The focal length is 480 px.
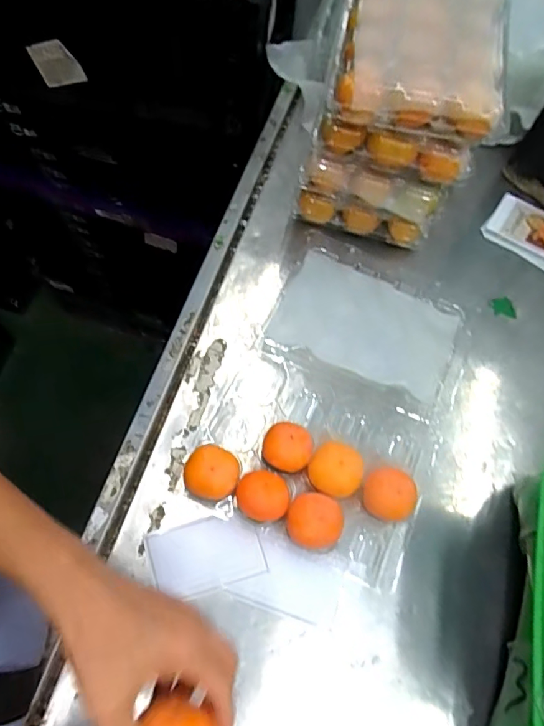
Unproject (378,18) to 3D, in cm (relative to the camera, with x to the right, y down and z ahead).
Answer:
(10.5, -34.9, 53.3)

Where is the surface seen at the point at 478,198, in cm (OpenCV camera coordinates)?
(28.1, -22.3, 70.5)

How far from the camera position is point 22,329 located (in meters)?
1.412

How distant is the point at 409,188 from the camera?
1.813 feet

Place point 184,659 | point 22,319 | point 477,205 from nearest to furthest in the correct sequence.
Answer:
point 184,659 → point 477,205 → point 22,319

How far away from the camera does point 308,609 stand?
1.407ft

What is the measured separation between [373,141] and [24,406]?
4.279ft

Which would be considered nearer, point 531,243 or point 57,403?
point 531,243

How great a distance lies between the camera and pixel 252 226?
24.79 inches

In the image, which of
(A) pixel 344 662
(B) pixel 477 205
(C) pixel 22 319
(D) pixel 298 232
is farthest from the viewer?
(C) pixel 22 319

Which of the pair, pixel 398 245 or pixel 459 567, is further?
pixel 398 245

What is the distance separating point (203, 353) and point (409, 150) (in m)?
0.298

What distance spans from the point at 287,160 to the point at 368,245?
0.182 m

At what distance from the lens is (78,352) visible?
4.770ft

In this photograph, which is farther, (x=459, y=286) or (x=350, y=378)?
(x=459, y=286)

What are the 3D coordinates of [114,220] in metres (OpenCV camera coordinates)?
(-0.341, -0.303, 1.032)

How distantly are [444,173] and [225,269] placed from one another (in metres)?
0.254

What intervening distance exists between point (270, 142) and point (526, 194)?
0.346 meters

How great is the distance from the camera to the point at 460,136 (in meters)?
0.493

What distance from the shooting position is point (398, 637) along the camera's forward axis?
42.5 cm

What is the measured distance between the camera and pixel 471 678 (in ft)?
1.362

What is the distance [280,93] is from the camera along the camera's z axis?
70.8 cm

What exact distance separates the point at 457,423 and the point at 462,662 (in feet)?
0.735
